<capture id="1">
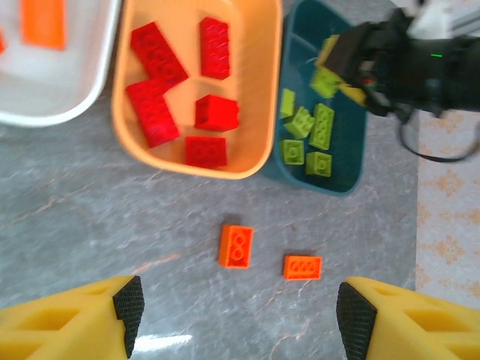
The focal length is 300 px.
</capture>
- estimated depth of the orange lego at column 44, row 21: 24.5 cm
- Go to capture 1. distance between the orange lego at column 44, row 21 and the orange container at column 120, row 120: 11.1 cm
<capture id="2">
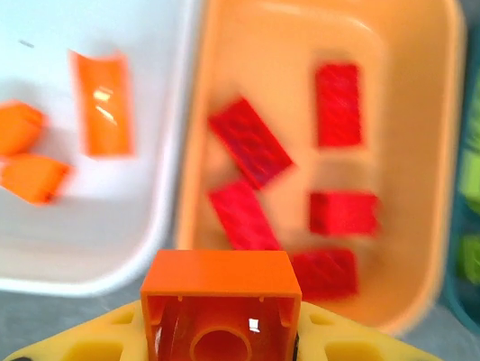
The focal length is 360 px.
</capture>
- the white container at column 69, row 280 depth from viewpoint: 19.2 cm
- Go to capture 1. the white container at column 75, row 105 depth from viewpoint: 21.9 cm
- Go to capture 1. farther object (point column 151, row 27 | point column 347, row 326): point column 151, row 27
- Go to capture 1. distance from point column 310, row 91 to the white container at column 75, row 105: 33.8 cm
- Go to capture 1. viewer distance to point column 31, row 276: 25.2 cm
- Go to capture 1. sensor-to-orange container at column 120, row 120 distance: 23.4 cm
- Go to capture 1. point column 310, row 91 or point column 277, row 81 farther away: point column 310, row 91
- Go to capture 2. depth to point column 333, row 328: 7.5 cm
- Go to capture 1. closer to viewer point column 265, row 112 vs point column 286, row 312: point column 265, row 112
